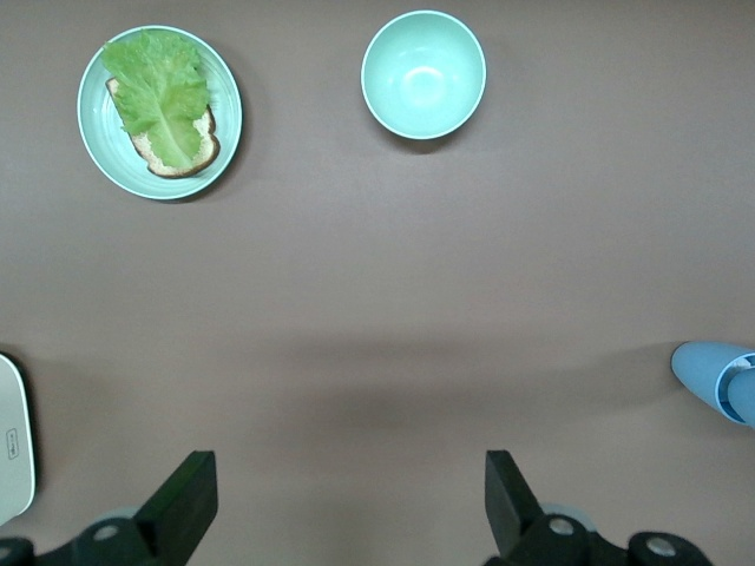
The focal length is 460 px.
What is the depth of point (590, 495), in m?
0.596
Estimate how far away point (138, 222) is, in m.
0.580
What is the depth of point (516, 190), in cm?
55.3
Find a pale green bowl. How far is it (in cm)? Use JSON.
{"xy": [422, 65], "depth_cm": 53.2}
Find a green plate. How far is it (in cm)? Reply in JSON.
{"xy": [111, 150], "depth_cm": 55.8}
